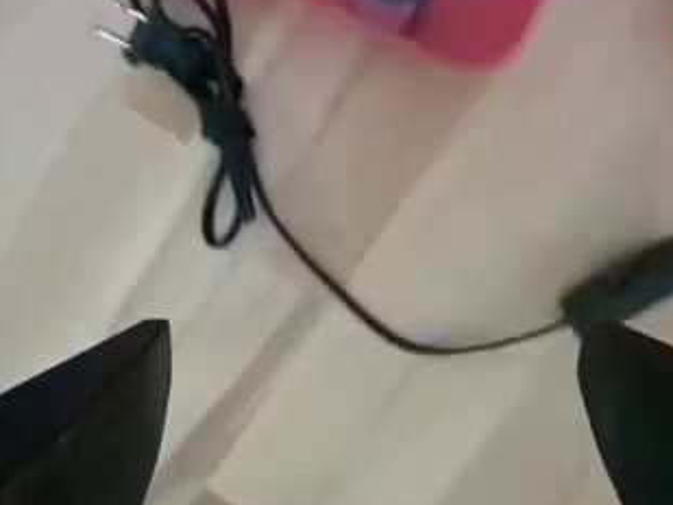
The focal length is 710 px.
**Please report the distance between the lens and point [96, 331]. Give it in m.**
0.323 m

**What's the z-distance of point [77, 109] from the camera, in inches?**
12.1 in

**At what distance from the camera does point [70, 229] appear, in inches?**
12.4 in

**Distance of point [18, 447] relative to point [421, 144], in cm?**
25.9 cm

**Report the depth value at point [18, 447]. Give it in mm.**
65 mm

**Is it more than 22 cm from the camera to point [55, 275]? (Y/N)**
Y

